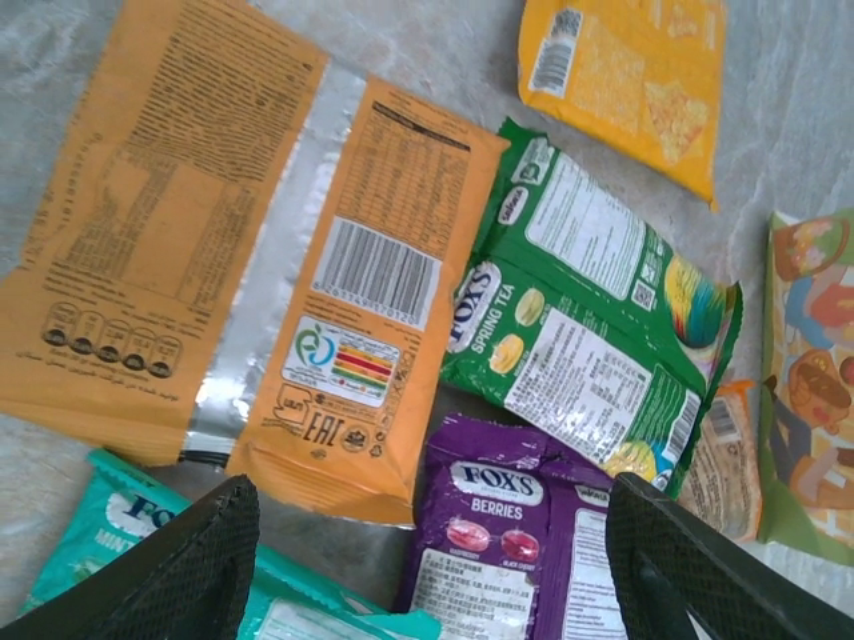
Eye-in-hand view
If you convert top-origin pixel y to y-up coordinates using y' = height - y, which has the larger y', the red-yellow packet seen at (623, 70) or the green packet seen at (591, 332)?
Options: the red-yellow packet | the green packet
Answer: the red-yellow packet
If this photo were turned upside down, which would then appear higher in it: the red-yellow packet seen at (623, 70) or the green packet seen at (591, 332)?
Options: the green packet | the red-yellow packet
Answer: the green packet
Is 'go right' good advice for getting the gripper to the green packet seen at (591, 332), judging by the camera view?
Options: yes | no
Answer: yes
